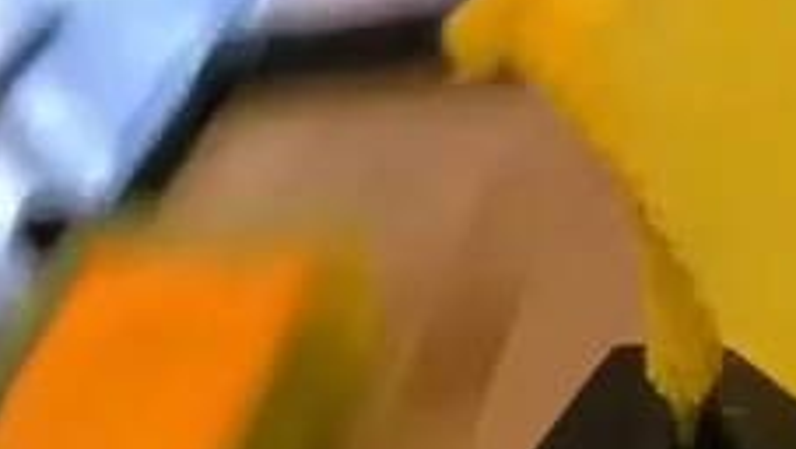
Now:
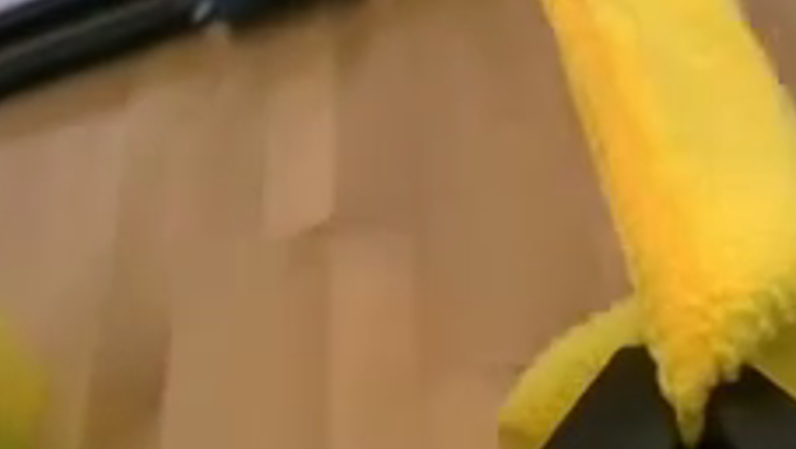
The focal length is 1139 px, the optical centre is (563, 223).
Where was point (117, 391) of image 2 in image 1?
[450, 346]
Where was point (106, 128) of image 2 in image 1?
[483, 116]
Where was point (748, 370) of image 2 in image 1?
on the gripper
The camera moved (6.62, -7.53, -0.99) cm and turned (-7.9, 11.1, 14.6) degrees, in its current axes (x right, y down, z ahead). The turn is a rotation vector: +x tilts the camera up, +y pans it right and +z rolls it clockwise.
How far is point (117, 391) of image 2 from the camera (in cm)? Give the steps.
In image 1: (450, 346)
Lens distortion: small
Corrected for the turn = (450, 346) rotated by (7.9, -11.1, -14.6) degrees = (240, 245)
Parallax in y = 245 - 391 = -146 px
Pixels from centre = 245 - 223 = 22 px
Depth = (focal length * move down - pixels from centre * move ahead) / parallax = (1139 * (-7.53) - 22 * (-0.99)) / (-146) = (-8576.67 - (-21.78)) / (-146) = -8554.89 / (-146) = 58.6 cm
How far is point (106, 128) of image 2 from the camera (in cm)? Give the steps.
In image 1: (483, 116)
Lens distortion: small
Corrected for the turn = (483, 116) rotated by (7.9, -11.1, -14.6) degrees = (206, 3)
Parallax in y = 3 - 128 = -125 px
Pixels from centre = 3 - 223 = -220 px
Depth = (focal length * move down - pixels from centre * move ahead) / parallax = (1139 * (-7.53) - (-220) * (-0.99)) / (-125) = (-8576.67 - 217.8) / (-125) = -8794.47 / (-125) = 70.4 cm
